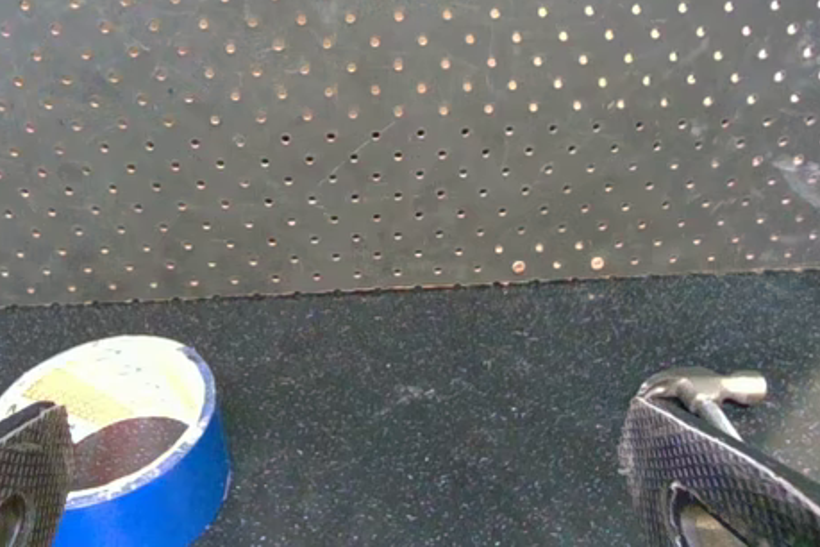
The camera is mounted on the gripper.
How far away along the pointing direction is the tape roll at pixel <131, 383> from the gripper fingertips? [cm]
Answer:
14.0 centimeters
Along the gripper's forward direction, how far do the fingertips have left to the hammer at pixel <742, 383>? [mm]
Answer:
149 millimeters
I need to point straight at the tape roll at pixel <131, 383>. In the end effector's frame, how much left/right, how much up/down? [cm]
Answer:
left: 10.9 centimeters and down: 12.7 centimeters
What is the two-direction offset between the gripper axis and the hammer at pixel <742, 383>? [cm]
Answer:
right: 19.3 centimeters and down: 13.0 centimeters
